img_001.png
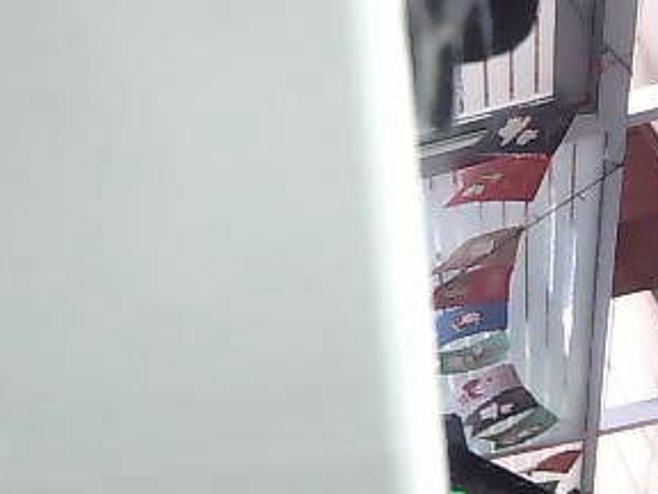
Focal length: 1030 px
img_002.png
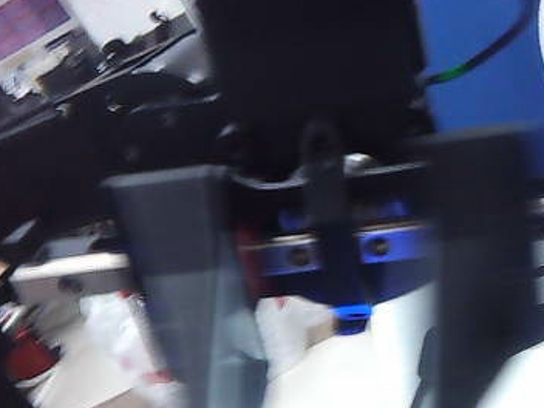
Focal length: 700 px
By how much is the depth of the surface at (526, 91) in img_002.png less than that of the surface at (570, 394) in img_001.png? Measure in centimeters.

285.6

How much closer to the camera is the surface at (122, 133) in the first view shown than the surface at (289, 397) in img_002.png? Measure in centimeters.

208.9

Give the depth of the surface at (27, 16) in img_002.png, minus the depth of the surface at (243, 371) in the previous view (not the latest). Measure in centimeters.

525.6

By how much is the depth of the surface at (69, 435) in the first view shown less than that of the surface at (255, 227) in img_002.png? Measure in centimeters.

10.8

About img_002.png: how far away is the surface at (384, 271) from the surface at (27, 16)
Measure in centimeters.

561.5

